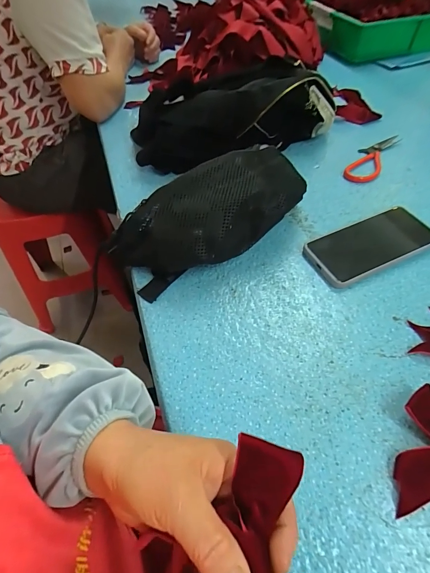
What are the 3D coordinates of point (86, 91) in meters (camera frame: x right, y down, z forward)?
(-0.230, -0.349, 0.577)

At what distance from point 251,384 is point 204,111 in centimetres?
39.4

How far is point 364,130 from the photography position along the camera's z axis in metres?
0.595

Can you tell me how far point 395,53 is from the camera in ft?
2.566

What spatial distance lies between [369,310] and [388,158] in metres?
0.316

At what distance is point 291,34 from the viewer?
67.5 centimetres

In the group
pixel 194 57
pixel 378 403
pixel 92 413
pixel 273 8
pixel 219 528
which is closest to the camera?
pixel 219 528

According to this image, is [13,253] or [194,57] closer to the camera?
[194,57]

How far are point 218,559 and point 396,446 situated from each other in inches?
7.68

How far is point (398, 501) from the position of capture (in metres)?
0.257

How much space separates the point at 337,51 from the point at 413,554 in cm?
98.8

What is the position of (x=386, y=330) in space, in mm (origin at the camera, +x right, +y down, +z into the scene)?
(185, 48, 349)

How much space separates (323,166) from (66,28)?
18.71 inches

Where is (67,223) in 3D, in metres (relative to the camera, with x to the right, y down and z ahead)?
(-0.392, -0.166, 0.859)

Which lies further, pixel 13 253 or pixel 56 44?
pixel 13 253

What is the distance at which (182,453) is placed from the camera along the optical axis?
0.654 feet

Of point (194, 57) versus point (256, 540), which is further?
point (194, 57)

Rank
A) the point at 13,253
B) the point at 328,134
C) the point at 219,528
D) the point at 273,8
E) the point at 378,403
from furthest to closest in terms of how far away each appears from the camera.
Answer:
the point at 13,253 > the point at 273,8 > the point at 328,134 > the point at 378,403 > the point at 219,528

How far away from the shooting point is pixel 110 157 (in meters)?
0.571

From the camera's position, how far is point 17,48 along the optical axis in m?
0.580

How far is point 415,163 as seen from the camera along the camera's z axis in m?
0.523

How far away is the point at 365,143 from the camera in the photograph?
0.559 meters

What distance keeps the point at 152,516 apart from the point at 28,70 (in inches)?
30.22
